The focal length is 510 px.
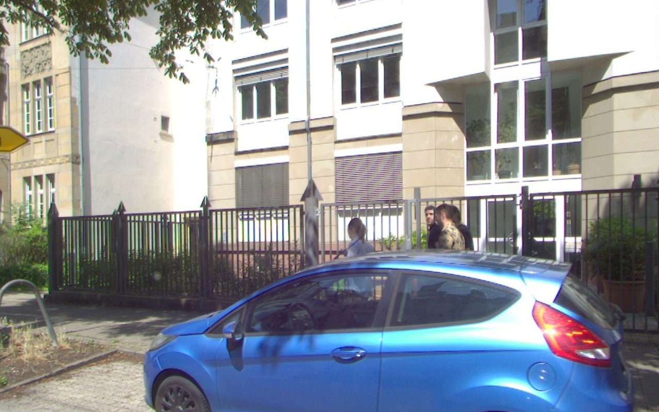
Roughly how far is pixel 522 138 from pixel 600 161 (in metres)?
1.96

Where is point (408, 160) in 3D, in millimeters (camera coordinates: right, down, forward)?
(2222, -1212, 14474)

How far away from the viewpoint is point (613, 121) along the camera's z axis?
1226 centimetres

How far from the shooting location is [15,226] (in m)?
20.9

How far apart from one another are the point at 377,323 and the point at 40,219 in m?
20.7

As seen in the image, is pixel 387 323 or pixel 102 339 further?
pixel 102 339

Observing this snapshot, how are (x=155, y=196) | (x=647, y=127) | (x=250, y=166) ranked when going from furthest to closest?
(x=155, y=196) → (x=250, y=166) → (x=647, y=127)

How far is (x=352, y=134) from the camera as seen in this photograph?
15.6 meters

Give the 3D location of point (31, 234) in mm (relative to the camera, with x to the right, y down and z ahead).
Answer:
(-12149, 1100, 20411)

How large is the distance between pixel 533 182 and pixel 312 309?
10553mm

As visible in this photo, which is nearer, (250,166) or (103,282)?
(103,282)

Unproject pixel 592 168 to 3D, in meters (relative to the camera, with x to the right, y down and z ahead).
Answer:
(6.39, -0.86, 12.71)

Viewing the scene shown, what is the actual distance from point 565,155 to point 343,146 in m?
6.46

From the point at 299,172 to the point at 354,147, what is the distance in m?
1.99

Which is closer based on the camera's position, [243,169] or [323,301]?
[323,301]

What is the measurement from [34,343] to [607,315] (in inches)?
281

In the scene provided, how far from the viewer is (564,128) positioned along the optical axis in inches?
777

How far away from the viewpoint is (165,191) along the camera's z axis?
84.8 feet

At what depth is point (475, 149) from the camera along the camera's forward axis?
46.7ft

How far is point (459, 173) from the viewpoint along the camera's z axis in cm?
1424

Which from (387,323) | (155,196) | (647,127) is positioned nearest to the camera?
(387,323)

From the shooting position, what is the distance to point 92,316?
9.69 metres

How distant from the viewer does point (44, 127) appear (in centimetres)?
2227
